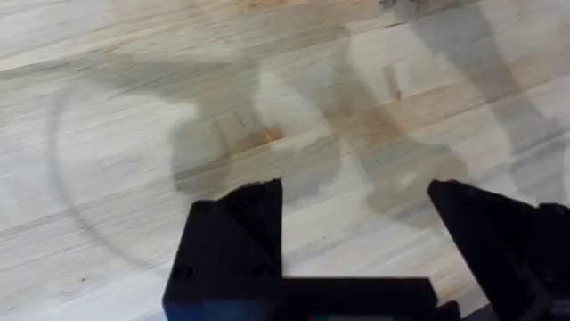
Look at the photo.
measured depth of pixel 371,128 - 41.2 centimeters
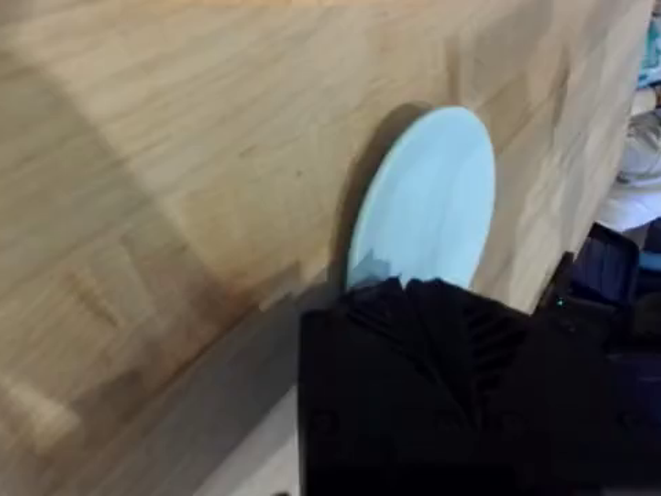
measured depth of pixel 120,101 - 10.3 centimeters
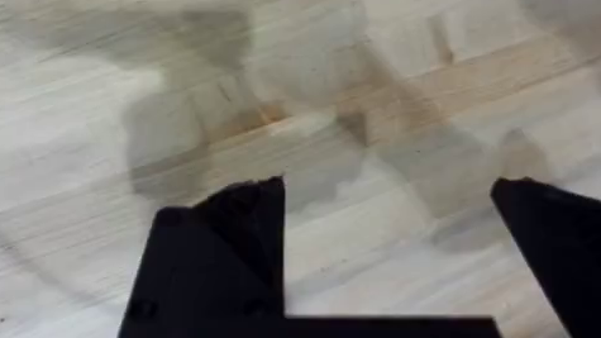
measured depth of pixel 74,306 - 34.9 centimeters
